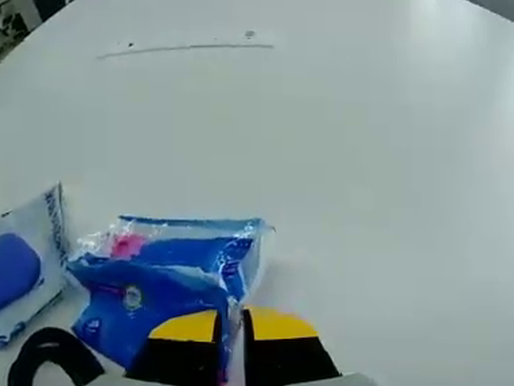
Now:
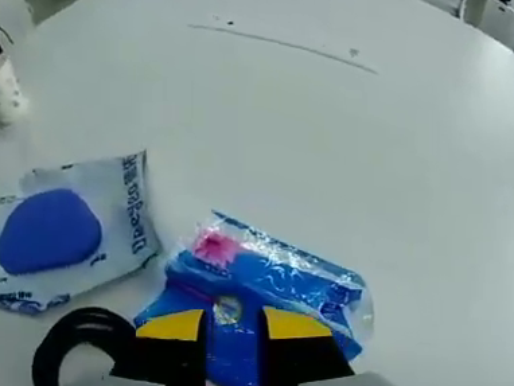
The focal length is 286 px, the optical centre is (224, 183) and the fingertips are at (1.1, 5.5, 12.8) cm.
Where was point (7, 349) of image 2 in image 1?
out of view
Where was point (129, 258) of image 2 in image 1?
[60, 277]
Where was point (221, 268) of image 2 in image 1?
[125, 262]
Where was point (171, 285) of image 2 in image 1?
[94, 290]
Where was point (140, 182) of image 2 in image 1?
[58, 210]
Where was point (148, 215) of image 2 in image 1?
[65, 236]
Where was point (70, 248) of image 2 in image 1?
[19, 282]
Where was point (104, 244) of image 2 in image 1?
[42, 270]
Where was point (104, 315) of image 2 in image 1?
[52, 333]
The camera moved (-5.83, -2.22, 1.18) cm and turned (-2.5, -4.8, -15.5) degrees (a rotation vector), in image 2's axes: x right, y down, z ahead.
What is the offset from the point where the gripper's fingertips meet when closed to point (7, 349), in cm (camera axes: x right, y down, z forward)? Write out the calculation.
In image 1: out of view, so can't triangulate
Depth ≈ 15.4 cm
Right of the camera ≈ -18.0 cm
Down from the camera ≈ 13.7 cm
Offset = (right, down, depth) − fingertips = (-18.0, 13.7, 15.4) − (1.1, 5.5, 12.8) = (-19.1, 8.2, 2.6) cm
Between the fingers? no
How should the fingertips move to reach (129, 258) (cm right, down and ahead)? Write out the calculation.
In image 1: (60, 277)
Lens distortion: too large to triangulate
Depth ≈ 19.0 cm
Right of the camera ≈ -6.7 cm
Down from the camera ≈ 5.3 cm
Offset = (right, down, depth) − fingertips = (-6.7, 5.3, 19.0) − (1.1, 5.5, 12.8) = (-7.8, -0.2, 6.2) cm
Between the fingers? no
